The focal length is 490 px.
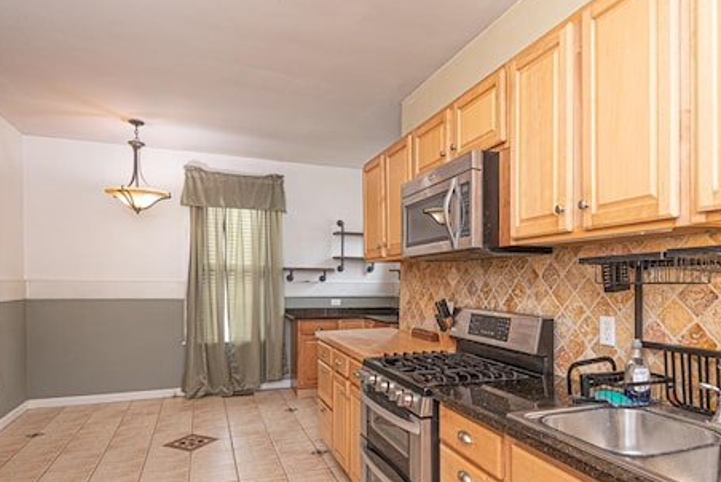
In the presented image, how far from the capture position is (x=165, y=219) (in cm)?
536

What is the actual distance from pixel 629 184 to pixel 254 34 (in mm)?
2223

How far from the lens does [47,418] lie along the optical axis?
4.52 meters

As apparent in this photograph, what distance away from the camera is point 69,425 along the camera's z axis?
14.2ft

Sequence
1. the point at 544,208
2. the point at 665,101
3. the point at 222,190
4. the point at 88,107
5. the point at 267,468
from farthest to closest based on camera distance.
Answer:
the point at 222,190 → the point at 88,107 → the point at 267,468 → the point at 544,208 → the point at 665,101

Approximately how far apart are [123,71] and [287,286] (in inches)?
118

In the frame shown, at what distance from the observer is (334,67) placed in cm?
325

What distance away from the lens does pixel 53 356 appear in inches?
195

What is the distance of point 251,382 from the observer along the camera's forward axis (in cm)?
529

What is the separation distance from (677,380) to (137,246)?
503 centimetres

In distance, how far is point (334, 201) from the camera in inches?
237

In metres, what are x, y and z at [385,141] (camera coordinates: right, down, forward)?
(0.26, -0.97, 4.92)

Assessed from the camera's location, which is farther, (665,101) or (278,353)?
(278,353)

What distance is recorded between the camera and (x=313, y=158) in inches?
223

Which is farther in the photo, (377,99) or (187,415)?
(187,415)

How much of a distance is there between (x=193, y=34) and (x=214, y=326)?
320 cm

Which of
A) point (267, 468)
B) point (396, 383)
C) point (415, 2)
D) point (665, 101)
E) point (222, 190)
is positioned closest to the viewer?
point (665, 101)

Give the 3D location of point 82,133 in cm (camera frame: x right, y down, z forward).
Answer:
(-257, -99, 489)

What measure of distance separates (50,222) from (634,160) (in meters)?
5.25

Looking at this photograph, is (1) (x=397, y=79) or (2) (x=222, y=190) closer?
(1) (x=397, y=79)

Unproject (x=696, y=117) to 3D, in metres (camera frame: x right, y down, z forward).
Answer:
(0.82, -0.30, 1.16)

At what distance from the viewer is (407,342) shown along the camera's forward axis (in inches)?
125

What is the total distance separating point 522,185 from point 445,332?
1.31 m
